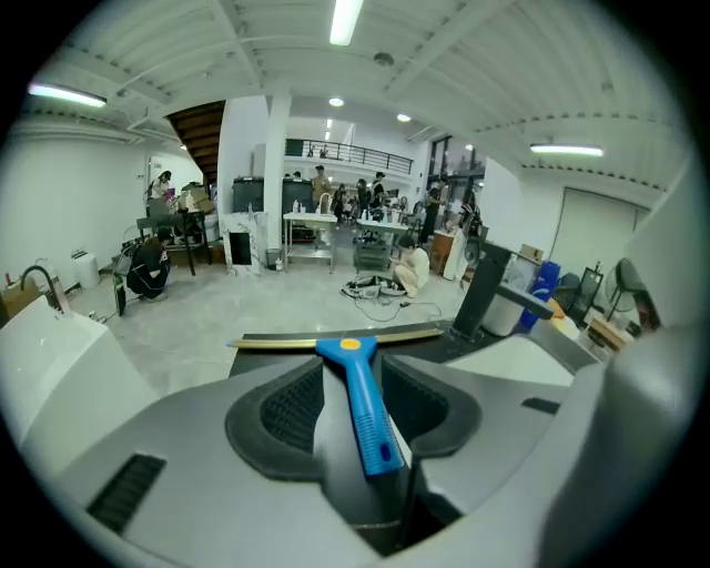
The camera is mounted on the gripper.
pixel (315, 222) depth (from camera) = 7.2 ft
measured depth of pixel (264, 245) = 7.1 ft
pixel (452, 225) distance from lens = 9.1 ft
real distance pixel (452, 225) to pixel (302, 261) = 9.2 ft
